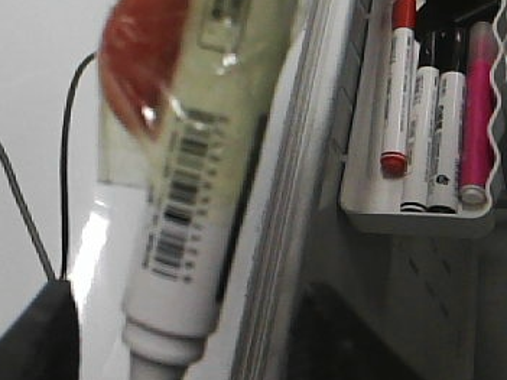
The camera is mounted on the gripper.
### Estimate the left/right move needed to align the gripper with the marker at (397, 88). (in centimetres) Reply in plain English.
Lining my fingers up with the marker at (397, 88) takes a sideways move of 14.7 cm right.

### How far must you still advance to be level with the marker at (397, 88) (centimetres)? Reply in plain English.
Looking down the gripper's axis, the fingertips are behind the marker at (397, 88) by 35.6 cm.

